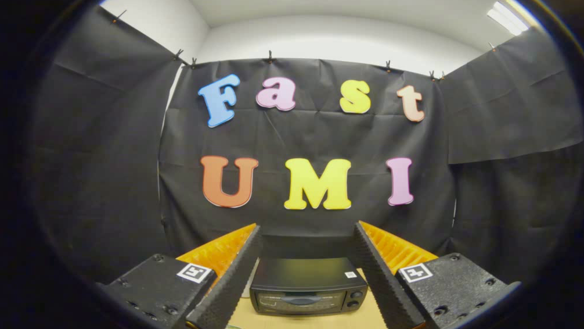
distance camera to the spot at (248, 25): 138.8 centimeters
depth of the spot at (155, 172): 87.5 centimeters
the spot at (371, 158) depth from viewpoint: 97.1 centimeters
the spot at (393, 70) camera range: 105.6 centimeters
depth at the spot at (194, 221): 88.3 centimeters
the spot at (303, 35) depth value: 129.2 centimeters
the spot at (450, 120) depth: 92.0 centimeters
the spot at (303, 35) / the spot at (450, 120) distance: 148.1 centimeters
